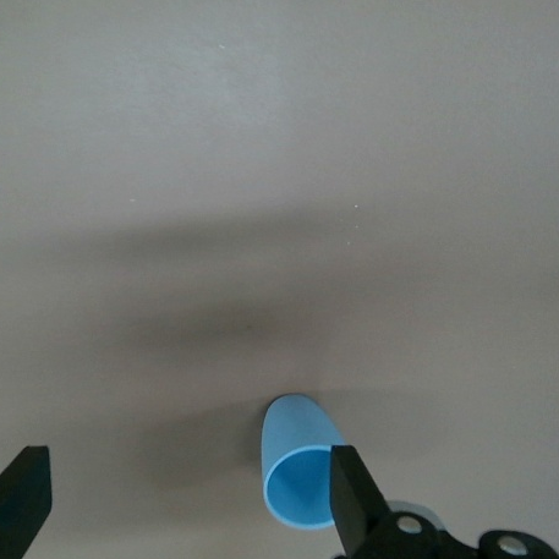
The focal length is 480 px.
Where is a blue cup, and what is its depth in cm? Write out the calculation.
Position in the image: (300, 436)
Edge pixels: (303, 395), (303, 529)
Span in the image = 529 - 395 = 134 px
Physical span ~ 11.4 cm
Depth = focal length * physical span / span in the image = 480 * 11.4 / 134 = 40.8 cm
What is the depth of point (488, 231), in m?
0.426
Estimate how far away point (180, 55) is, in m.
0.374
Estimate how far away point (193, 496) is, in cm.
49.9
